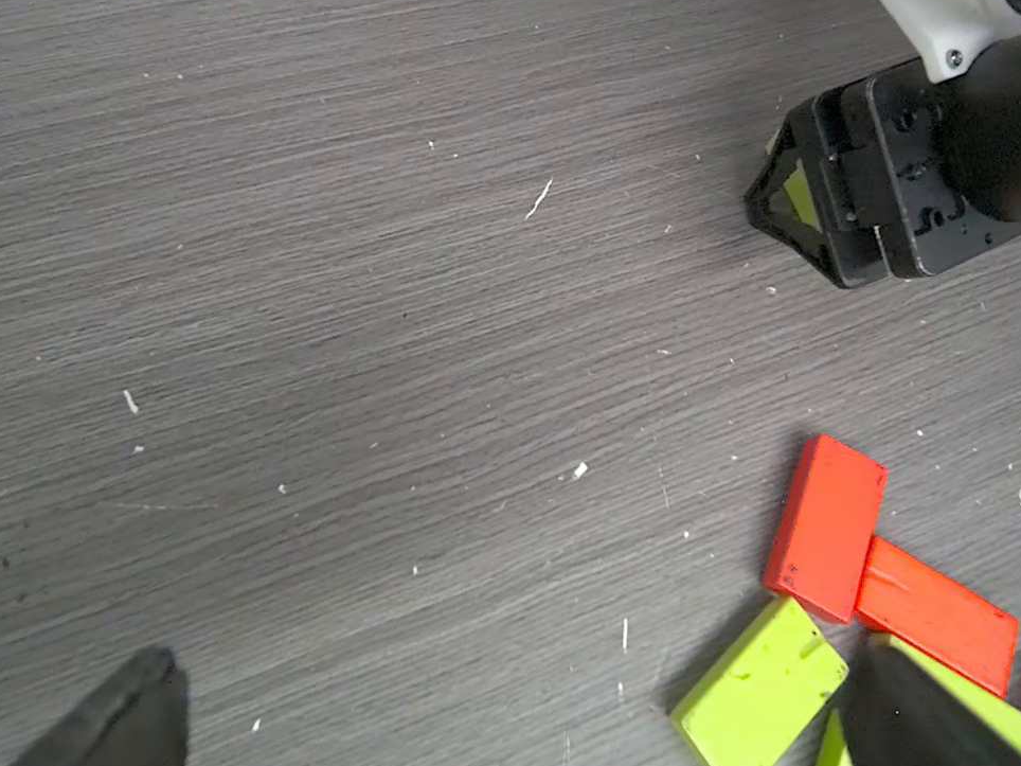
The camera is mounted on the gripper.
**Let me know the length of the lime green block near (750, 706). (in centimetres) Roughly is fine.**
about 6cm

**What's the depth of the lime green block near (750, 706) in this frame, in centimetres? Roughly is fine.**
about 24cm

